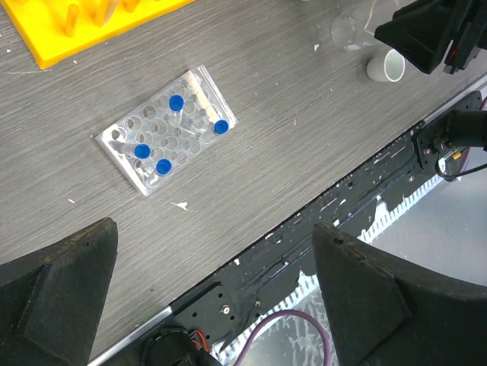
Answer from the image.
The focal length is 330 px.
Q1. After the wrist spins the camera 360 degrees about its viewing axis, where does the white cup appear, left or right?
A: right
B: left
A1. A: right

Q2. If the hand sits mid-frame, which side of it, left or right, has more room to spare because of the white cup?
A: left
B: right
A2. A: left

